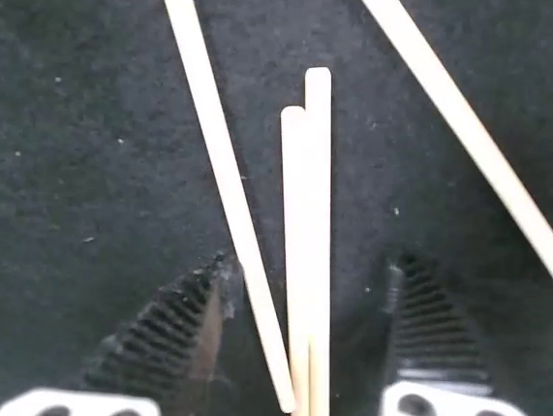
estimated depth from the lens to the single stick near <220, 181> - 11 cm
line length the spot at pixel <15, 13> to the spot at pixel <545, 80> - 12 cm
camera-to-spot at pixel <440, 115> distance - 11 cm
